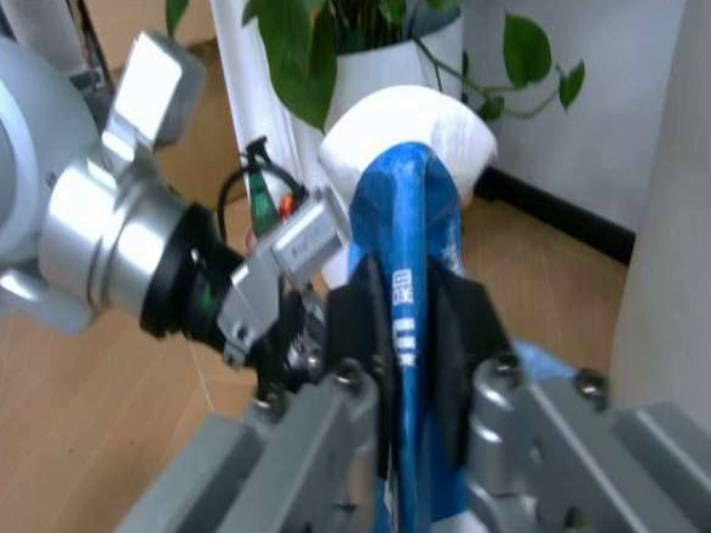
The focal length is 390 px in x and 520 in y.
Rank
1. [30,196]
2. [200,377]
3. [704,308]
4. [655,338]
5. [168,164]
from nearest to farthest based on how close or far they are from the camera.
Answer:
1. [30,196]
2. [704,308]
3. [655,338]
4. [200,377]
5. [168,164]

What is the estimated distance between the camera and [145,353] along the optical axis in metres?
0.885

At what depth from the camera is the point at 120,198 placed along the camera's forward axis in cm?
22.2

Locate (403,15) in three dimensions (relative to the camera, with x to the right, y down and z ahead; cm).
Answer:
(8.3, -32.3, 67.9)

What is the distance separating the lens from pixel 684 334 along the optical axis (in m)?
0.291

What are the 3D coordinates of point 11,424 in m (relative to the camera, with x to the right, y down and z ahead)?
(-0.706, 0.243, 0.795)

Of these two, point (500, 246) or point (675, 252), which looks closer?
point (675, 252)

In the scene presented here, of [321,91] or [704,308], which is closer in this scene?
[704,308]

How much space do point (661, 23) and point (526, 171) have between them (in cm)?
37.1

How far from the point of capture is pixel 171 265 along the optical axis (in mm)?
224

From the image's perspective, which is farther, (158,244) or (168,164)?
(168,164)

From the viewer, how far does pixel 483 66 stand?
103.3 centimetres

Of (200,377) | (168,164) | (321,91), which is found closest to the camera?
(321,91)

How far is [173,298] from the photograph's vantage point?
0.230 m

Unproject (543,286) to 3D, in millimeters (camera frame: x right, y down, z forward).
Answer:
(402, 33, 836)

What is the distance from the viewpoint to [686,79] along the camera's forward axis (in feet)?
0.946

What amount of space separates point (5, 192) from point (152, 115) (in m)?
0.079

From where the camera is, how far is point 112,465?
700 mm

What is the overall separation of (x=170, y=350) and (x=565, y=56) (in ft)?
3.241

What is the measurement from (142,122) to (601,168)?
900mm

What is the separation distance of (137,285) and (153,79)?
8.7 centimetres

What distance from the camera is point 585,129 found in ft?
2.767

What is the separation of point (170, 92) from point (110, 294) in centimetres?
9.6
